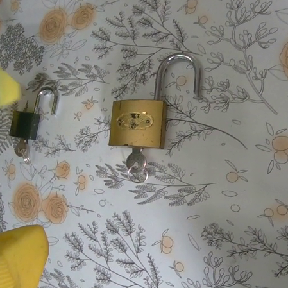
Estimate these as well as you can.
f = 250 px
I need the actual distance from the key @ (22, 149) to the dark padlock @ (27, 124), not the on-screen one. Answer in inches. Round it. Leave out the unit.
1

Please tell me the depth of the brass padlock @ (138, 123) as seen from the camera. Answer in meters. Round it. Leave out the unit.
0.20

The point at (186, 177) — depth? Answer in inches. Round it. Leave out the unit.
8

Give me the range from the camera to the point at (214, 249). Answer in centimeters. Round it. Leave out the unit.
18

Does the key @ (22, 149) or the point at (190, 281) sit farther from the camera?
key @ (22, 149)

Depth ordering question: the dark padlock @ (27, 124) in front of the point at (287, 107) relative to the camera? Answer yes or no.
no

